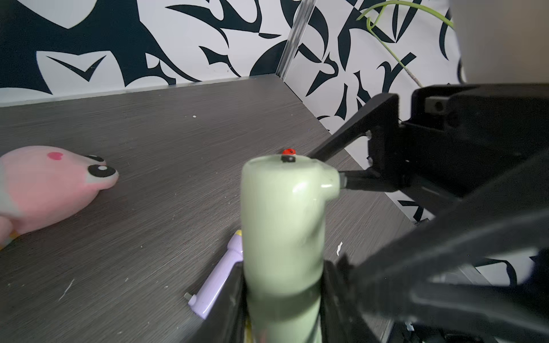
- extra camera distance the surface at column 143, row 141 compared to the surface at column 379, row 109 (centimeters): 27.6
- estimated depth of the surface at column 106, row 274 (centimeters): 27.1
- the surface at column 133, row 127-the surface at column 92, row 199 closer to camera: surface at column 92, row 199
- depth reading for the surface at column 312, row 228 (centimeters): 7.6
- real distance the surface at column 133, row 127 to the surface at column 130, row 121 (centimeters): 1.8
